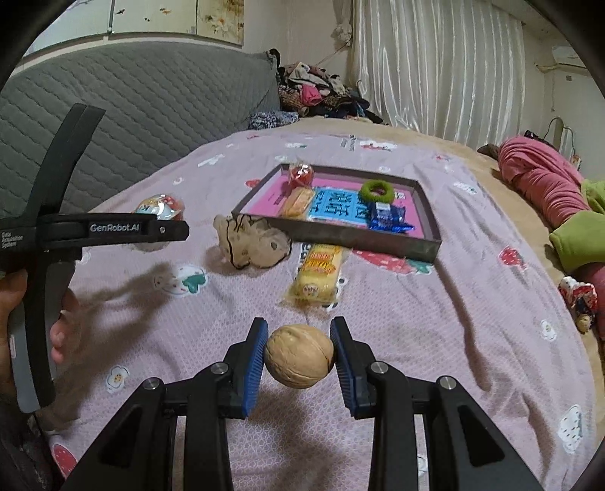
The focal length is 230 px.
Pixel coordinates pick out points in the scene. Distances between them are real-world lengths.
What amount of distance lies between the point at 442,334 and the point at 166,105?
1009 millimetres

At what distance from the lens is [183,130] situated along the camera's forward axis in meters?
0.727

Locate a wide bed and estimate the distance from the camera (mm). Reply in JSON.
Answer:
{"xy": [416, 340], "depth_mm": 184}

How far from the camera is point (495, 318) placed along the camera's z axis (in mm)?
189

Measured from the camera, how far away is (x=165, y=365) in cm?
16.5

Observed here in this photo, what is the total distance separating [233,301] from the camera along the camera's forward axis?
22.9cm

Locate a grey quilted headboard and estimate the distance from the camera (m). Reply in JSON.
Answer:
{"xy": [132, 113], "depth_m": 0.485}

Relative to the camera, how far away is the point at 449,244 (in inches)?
11.99

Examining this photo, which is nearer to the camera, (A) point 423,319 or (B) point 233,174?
(A) point 423,319

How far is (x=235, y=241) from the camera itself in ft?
0.786

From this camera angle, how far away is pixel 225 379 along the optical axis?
0.069 m

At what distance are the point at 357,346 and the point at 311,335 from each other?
0.86 inches

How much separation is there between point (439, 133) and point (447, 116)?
241mm

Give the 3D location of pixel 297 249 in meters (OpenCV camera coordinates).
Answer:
(-0.004, -0.019, 0.308)

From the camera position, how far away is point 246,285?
24.8 centimetres

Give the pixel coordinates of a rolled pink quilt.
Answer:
(545, 185)

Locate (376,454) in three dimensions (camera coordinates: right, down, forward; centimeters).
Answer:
(1.9, 4.7, 4.0)

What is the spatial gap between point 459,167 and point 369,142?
13.87 inches

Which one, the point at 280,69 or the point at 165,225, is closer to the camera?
the point at 165,225

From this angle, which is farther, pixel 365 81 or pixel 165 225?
pixel 365 81
